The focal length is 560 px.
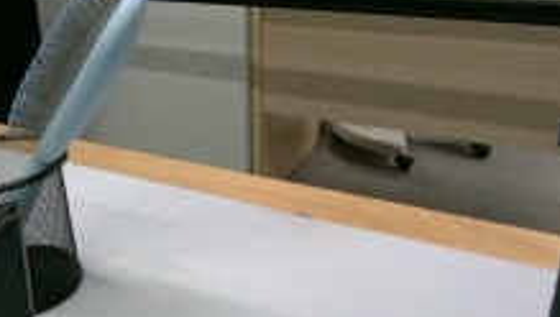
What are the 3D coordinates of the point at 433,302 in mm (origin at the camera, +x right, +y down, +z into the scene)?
(101, 96, 373)

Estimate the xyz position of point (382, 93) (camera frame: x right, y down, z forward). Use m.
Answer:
(0.267, -0.171, 1.507)

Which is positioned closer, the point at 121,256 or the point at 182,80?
the point at 121,256

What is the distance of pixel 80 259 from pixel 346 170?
1665mm

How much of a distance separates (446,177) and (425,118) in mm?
555

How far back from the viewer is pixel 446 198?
183.5cm

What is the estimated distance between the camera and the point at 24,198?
1.053ft

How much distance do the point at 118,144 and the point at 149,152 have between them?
122 millimetres

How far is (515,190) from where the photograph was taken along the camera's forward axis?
6.212 feet

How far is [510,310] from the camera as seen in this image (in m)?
0.37

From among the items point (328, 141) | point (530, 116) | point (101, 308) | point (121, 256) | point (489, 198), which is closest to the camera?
point (101, 308)

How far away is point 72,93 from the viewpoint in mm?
297

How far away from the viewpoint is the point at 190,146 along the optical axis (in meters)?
1.74

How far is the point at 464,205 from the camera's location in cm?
179.0

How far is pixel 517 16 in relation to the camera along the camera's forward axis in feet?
3.35

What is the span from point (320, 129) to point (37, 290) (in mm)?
1984

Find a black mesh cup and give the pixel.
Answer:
(52, 239)

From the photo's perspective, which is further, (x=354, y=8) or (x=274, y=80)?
(x=274, y=80)

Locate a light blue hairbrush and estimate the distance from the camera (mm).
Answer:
(75, 60), 294 mm
